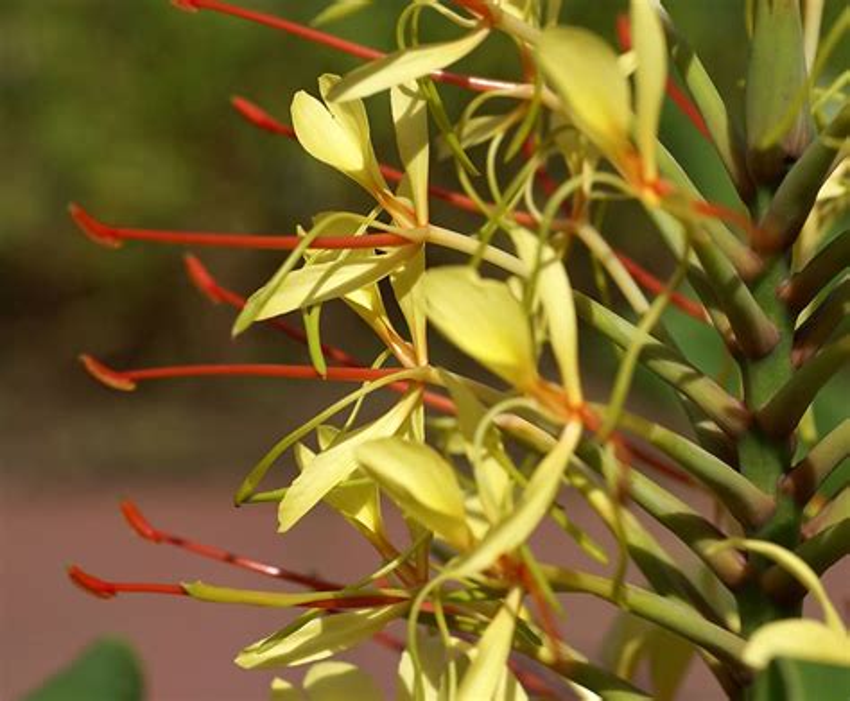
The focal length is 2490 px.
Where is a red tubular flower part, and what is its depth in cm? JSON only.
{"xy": [230, 237], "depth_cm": 40.3}
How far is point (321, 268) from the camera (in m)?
0.403
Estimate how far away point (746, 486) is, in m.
0.397
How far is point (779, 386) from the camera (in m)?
0.401
